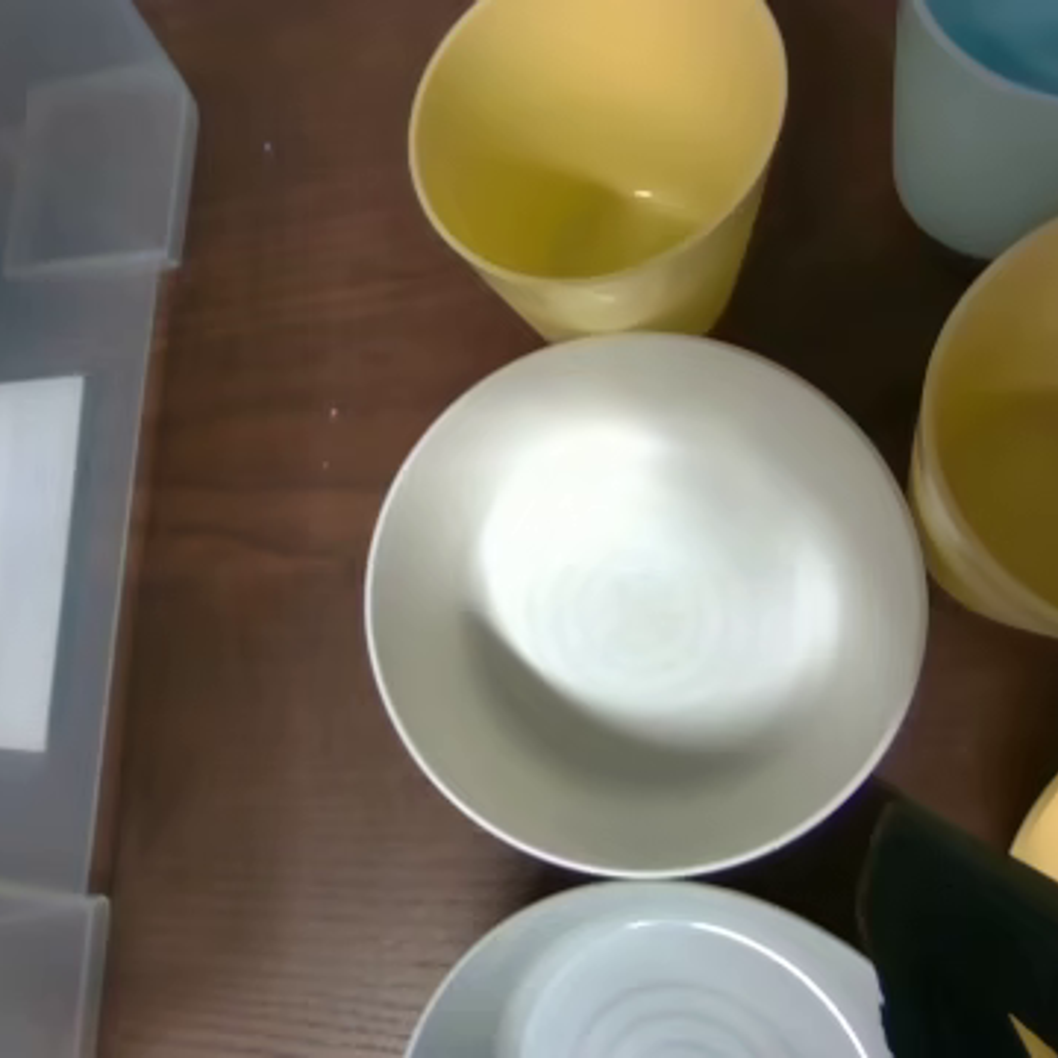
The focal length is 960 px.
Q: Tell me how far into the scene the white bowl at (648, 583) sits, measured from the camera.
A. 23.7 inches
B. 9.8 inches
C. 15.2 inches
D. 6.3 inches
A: B
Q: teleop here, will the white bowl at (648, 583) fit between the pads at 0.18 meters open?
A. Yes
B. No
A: A
